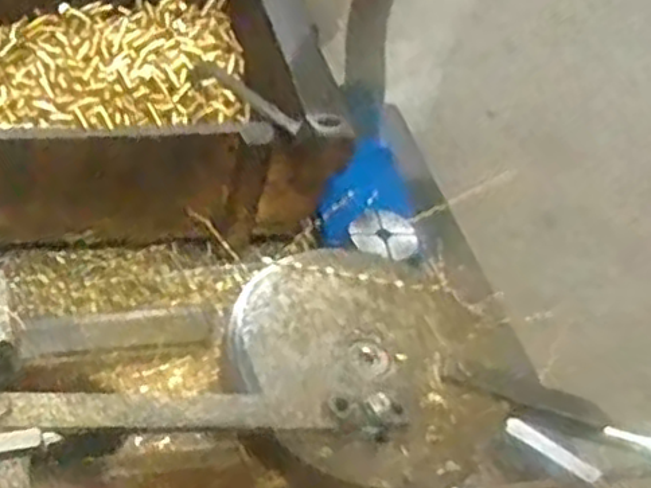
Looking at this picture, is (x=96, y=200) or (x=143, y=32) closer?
(x=96, y=200)

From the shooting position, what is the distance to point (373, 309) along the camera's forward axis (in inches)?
24.77

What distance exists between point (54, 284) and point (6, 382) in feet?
0.713

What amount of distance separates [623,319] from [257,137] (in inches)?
56.33

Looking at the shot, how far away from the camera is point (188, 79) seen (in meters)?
0.842

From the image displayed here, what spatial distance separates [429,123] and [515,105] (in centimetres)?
34.1

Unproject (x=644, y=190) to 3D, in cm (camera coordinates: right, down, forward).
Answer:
(75.7, -11.9, 239.0)

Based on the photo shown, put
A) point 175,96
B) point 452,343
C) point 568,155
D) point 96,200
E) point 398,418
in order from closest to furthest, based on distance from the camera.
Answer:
point 398,418 → point 452,343 → point 96,200 → point 175,96 → point 568,155

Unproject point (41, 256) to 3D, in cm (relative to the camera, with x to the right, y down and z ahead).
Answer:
(-26.7, 0.9, 77.3)

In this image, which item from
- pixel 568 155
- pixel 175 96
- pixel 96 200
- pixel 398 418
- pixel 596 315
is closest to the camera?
pixel 398 418

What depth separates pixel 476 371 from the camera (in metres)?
0.601

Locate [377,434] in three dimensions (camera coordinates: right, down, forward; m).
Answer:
(0.031, 0.122, 0.553)

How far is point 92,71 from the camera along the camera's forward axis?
2.685ft

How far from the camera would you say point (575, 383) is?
1.931 meters

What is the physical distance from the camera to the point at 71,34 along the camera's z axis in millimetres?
870

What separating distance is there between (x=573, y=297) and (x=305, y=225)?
129.2 cm

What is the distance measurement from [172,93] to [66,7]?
0.181m

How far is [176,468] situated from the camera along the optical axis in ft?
1.715

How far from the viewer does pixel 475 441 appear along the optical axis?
0.578 m

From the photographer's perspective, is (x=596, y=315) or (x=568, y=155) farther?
(x=568, y=155)

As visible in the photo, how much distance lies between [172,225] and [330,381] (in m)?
0.270

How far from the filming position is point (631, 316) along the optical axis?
200.2 cm

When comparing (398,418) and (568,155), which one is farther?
(568,155)
